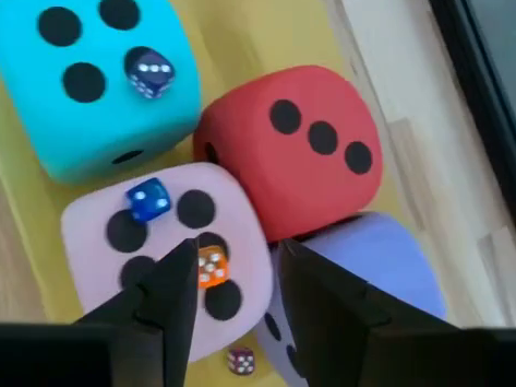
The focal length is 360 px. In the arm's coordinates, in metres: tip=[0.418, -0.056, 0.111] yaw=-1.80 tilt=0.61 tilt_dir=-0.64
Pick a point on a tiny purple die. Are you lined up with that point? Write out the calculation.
Tiny purple die: at (153, 74)
Spot straight below the gripper: (216, 255)
Error right in the picture ~ -0.027 m
Error up in the picture ~ 0.069 m
Picture right, in the arm's axes = (cos(yaw), sin(yaw)) = (cos(-1.80), sin(-1.80)) = (-0.227, -0.974)
Picture up, in the arm's axes = (-sin(yaw), cos(yaw)) = (0.974, -0.227)
Move = error right * picture right + error up * picture up = -0.027 * (-0.227, -0.974) + 0.069 * (0.974, -0.227) = (0.073, 0.011) m
New position = tip + move = (0.418, -0.056) + (0.073, 0.011) = (0.491, -0.045) m
Distance to move = sqrt(0.073**2 + 0.011**2) = 0.074 m
Lined up (within 0.02 m)? 0.074 >= 0.02, so no
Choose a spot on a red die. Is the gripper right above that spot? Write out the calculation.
Red die: at (286, 130)
Spot straight below the gripper: (216, 255)
Error right in the picture ~ 0.037 m
Error up in the picture ~ 0.058 m
Picture right, in the arm's axes = (cos(yaw), sin(yaw)) = (cos(-1.80), sin(-1.80)) = (-0.227, -0.974)
Picture up, in the arm's axes = (-sin(yaw), cos(yaw)) = (0.974, -0.227)
Move = error right * picture right + error up * picture up = 0.037 * (-0.227, -0.974) + 0.058 * (0.974, -0.227) = (0.048, -0.049) m
New position = tip + move = (0.418, -0.056) + (0.048, -0.049) = (0.466, -0.105) m
Distance to move = sqrt(0.048**2 + (-0.049)**2) = 0.069 m
Lined up (within 0.02 m)? 0.069 >= 0.02, so no
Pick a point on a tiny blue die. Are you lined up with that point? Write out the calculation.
Tiny blue die: at (147, 196)
Spot straight below the gripper: (216, 255)
Error right in the picture ~ -0.027 m
Error up in the picture ~ 0.022 m
Picture right, in the arm's axes = (cos(yaw), sin(yaw)) = (cos(-1.80), sin(-1.80)) = (-0.227, -0.974)
Picture up, in the arm's axes = (-sin(yaw), cos(yaw)) = (0.974, -0.227)
Move = error right * picture right + error up * picture up = -0.027 * (-0.227, -0.974) + 0.022 * (0.974, -0.227) = (0.028, 0.021) m
New position = tip + move = (0.418, -0.056) + (0.028, 0.021) = (0.446, -0.035) m
Distance to move = sqrt(0.028**2 + 0.021**2) = 0.035 m
Lined up (within 0.02 m)? 0.035 >= 0.02, so no
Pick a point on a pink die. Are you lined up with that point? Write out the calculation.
Pink die: at (114, 245)
Spot straight below the gripper: (216, 255)
Error right in the picture ~ -0.038 m
Error up in the picture ~ 0.004 m
Picture right, in the arm's axes = (cos(yaw), sin(yaw)) = (cos(-1.80), sin(-1.80)) = (-0.227, -0.974)
Picture up, in the arm's axes = (-sin(yaw), cos(yaw)) = (0.974, -0.227)
Move = error right * picture right + error up * picture up = -0.038 * (-0.227, -0.974) + 0.004 * (0.974, -0.227) = (0.013, 0.036) m
New position = tip + move = (0.418, -0.056) + (0.013, 0.036) = (0.431, -0.020) m
Distance to move = sqrt(0.013**2 + 0.036**2) = 0.038 m
Lined up (within 0.02 m)? 0.038 >= 0.02, so no
